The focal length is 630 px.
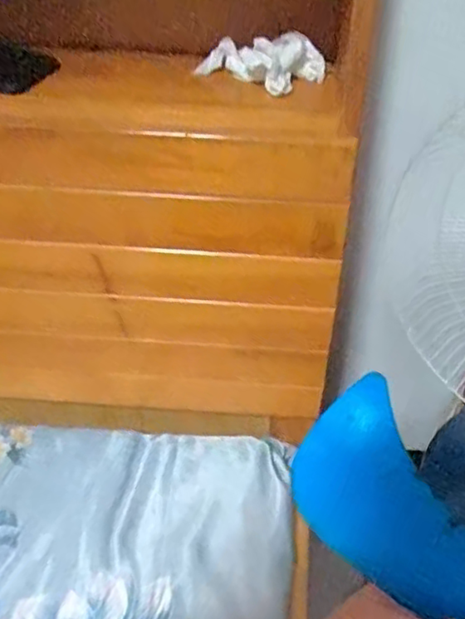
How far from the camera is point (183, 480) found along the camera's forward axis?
0.76 metres

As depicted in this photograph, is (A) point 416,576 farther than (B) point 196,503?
No

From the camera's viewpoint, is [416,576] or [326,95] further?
[326,95]

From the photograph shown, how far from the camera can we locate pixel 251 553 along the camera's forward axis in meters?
0.70

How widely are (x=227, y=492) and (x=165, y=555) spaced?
0.335 feet

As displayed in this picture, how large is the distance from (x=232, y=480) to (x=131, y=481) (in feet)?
0.39

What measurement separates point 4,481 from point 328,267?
0.47m

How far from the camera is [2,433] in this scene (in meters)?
0.81

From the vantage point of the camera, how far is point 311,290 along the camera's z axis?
24.95 inches

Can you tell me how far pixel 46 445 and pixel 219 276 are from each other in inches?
12.41

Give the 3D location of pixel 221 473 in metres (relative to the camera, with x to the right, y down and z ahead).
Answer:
(-0.013, 0.197, 0.767)

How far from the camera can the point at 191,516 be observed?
72.5 centimetres

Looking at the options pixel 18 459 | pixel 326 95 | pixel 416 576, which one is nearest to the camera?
pixel 416 576

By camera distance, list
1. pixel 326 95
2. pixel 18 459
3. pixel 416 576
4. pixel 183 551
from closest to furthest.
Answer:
pixel 416 576, pixel 326 95, pixel 183 551, pixel 18 459

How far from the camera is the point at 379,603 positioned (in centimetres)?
32.8

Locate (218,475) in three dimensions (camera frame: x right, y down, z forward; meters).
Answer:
(-0.016, 0.198, 0.765)

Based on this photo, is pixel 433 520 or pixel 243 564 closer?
pixel 433 520

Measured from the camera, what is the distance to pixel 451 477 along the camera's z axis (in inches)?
25.77

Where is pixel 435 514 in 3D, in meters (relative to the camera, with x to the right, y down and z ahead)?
(0.106, 0.107, 0.329)

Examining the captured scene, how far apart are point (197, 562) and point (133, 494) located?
111mm

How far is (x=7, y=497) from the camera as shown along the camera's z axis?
0.75 metres

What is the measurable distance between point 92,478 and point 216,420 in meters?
0.25

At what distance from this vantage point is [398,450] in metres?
0.34
